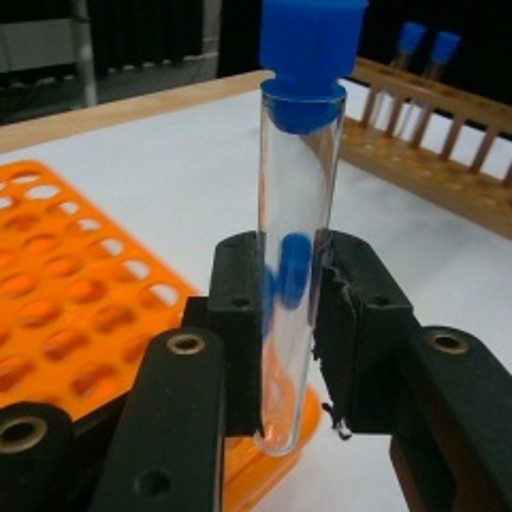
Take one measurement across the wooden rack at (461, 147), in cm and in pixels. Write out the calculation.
True size ≈ 9.1 cm
Opposite edges: (442, 206), (478, 97)
Apparent size = √((478 - 442)² + (206 - 97)²) = 115 px
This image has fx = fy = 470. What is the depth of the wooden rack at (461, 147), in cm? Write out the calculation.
Distance from the camera = focal length · true size / apparent size = 470 · 9.1 / 115 = 37.2 cm
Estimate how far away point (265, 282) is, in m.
0.085
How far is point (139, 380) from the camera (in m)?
0.064
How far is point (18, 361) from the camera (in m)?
0.178
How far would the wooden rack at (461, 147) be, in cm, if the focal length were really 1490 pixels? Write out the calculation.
Distance from the camera = focal length · true size / apparent size = 1490 · 9.1 / 115 = 117.9 cm
